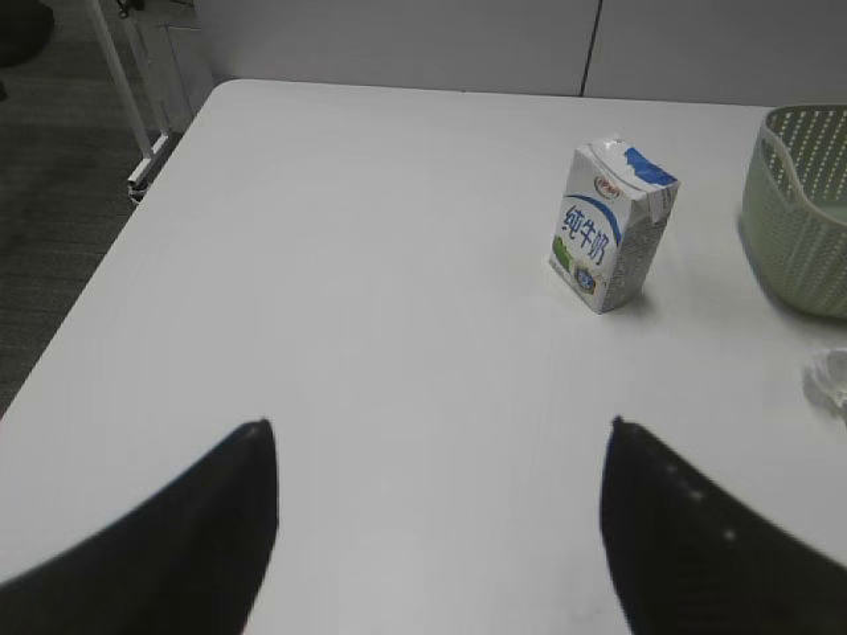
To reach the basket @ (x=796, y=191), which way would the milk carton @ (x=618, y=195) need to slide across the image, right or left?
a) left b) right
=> b)
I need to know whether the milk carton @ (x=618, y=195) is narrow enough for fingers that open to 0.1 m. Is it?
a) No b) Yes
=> b)
